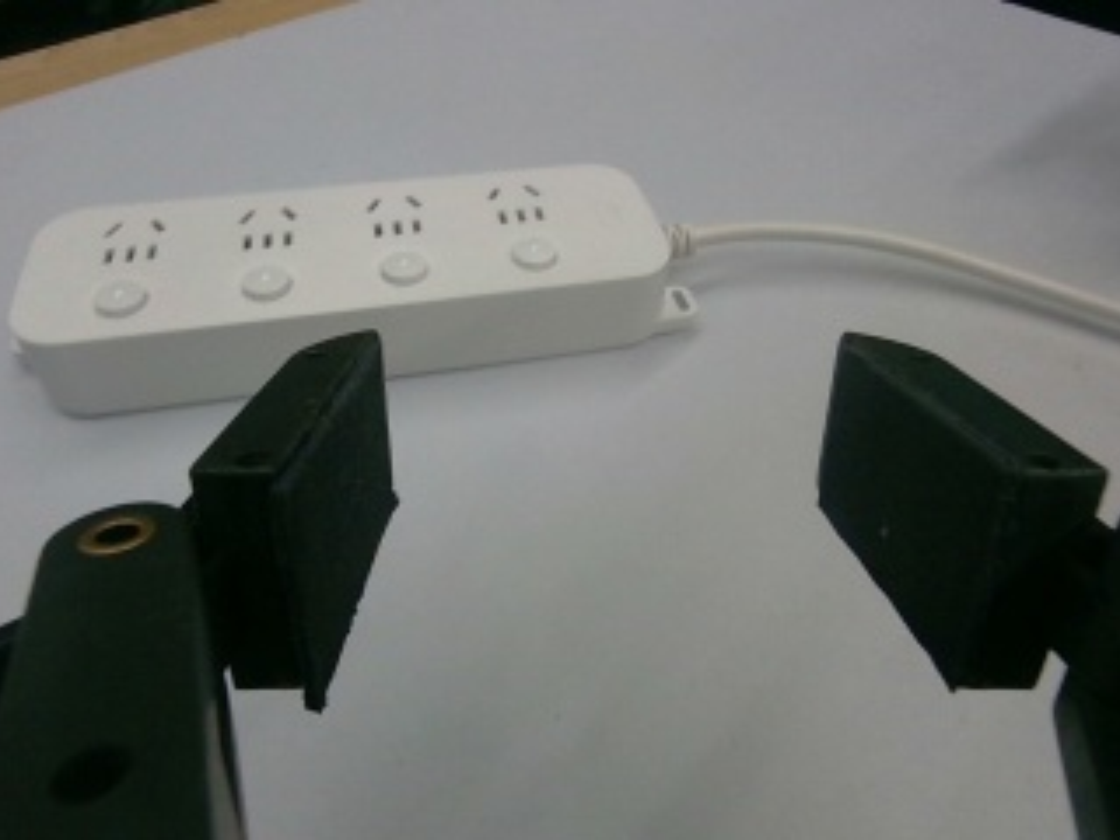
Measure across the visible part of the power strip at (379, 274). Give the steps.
Actual span: about 20.2 cm
Endpoints: (11, 321), (667, 239)
Span in the image = sqrt((667 - 11)^2 + (321 - 239)^2) = 661 px
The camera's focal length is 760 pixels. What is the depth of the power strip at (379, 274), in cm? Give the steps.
Depth = focal length * actual span / span in the image = 760 * 20.2 / 661 = 23.2 cm
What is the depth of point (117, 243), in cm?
24.3
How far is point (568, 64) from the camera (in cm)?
40.7
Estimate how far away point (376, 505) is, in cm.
10.2
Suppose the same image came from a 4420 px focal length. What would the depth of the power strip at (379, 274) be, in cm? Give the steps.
Depth = focal length * actual span / span in the image = 4420 * 20.2 / 661 = 135.1 cm
